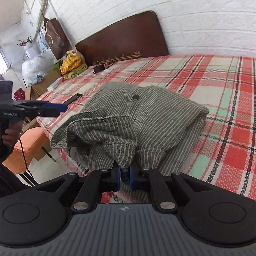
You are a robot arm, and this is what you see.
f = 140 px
<question>distance camera the surface at [69, 34]
[m] Just the number.</question>
<answer>1.049</answer>
<question>Where along the depth axis is the surface at [34, 33], counting from the camera in m? Just the number.</question>
<answer>1.409</answer>
<question>How far would I have to move to get from the surface at [171, 139] to the dark brown headboard at [122, 41] in a straight line in m? Just the number.</question>
<answer>0.783</answer>
<question>Please report the distance between the lens and the dark brown headboard at [122, 41]. [m] Just the number.</question>
<answer>0.751</answer>
<question>The surface at [188, 62] vs the surface at [167, 35]: is the first one farther from the camera?</question>
<answer>no</answer>
<question>depth of the surface at [171, 139]
[m] Just the number.</question>
<answer>0.165</answer>
<question>Which is at a greater distance from the camera, the surface at [140, 45] or the surface at [56, 168]?</question>
<answer>surface at [56, 168]</answer>
